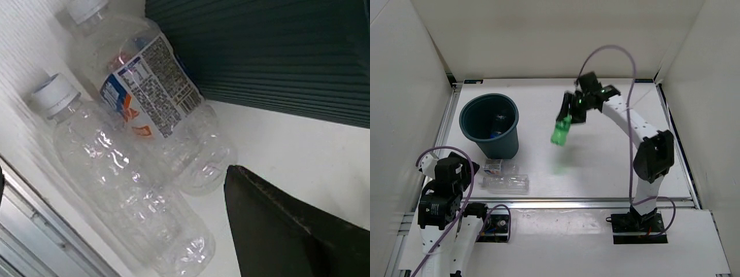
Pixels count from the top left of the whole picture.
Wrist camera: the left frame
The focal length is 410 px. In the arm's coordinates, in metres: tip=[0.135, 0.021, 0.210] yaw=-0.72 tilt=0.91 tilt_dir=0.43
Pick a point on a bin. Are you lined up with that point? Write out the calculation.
Bin: pixel (278, 12)
Where the gripper would land if lowered straight down: (5, 129)
Gap right in the picture ≈ 0.110 m
Gap up in the picture ≈ 0.072 m
Picture right, in the arm's axes = (cos(yaw), sin(yaw)) = (cos(-0.72), sin(-0.72)) = (0.752, -0.659)
Picture up, in the arm's axes = (-sin(yaw), cos(yaw)) = (0.659, 0.752)
Move = gap right · picture right + gap up · picture up = 0.110 · (0.752, -0.659) + 0.072 · (0.659, 0.752) = (0.130, -0.018) m
Target = tip + move = (0.135, 0.021) + (0.130, -0.018) = (0.265, 0.003) m
Length of the move = √(0.130² + (-0.018)²) = 0.131 m
Lined up (within 0.02 m)? 0.131 ≥ 0.02, so no
